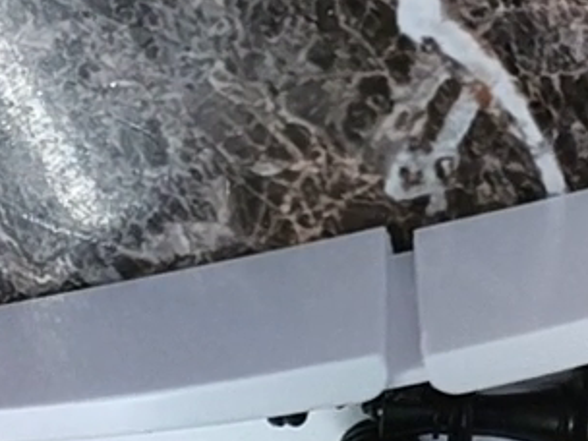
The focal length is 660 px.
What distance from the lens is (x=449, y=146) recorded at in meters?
0.10

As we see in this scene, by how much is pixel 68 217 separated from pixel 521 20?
0.270ft

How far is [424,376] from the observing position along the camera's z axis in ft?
0.22

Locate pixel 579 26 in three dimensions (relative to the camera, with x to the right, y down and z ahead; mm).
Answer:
(43, -29, 91)

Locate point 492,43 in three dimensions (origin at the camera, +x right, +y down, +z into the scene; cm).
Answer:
(3.0, -2.6, 9.4)

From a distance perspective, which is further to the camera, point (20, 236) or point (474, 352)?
point (20, 236)

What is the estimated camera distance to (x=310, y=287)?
3.44 inches

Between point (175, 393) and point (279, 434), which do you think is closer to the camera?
point (175, 393)

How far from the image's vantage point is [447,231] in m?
0.10

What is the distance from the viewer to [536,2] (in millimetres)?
91

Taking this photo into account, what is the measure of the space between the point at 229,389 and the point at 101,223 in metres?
0.05

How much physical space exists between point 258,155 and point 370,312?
3.8 cm

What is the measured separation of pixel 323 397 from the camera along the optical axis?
0.07 meters

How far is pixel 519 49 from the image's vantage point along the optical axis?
0.307ft

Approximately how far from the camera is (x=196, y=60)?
10.1 centimetres

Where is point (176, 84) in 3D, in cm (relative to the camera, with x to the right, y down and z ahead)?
(-1.9, -2.1, 10.3)

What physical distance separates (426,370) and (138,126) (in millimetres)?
64

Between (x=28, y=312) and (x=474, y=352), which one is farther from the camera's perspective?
(x=28, y=312)

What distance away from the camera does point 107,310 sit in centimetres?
10.1
